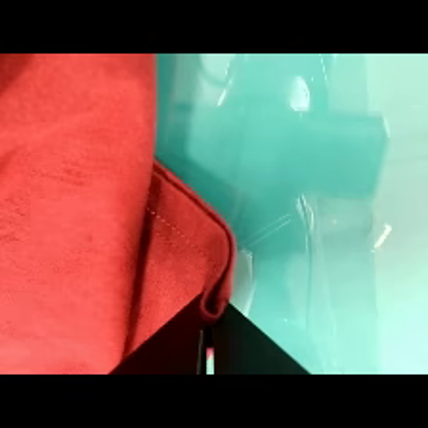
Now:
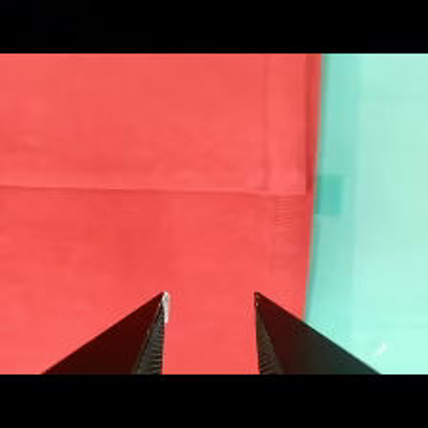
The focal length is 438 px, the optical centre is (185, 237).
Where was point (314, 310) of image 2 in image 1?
[258, 197]
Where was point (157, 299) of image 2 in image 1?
on the gripper
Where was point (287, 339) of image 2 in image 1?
on the gripper
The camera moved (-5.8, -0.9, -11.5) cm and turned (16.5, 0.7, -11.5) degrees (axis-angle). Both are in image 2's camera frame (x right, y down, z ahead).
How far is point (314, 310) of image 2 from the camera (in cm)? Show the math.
Same point in image 1: (258, 197)
Lens distortion: small
Corrected for the turn = (258, 197) rotated by (-16.5, -0.7, 11.5) degrees = (248, 339)
Parallax in x = 248 − 314 = -66 px
Pixels from centre = 248 − 185 = 63 px
Depth = (focal length × move right − pixels from centre × move ahead) ÷ parallax = (438 × (-5.8) − 63 × (-11.5)) ÷ (-66) = (-2540.4 − (-724.5)) ÷ (-66) = -1815.9 ÷ (-66) = 27.5 cm
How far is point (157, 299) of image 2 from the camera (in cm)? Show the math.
Same point in image 1: it moves with the camera, so can't triangulate
Depth ≈ 16.2 cm
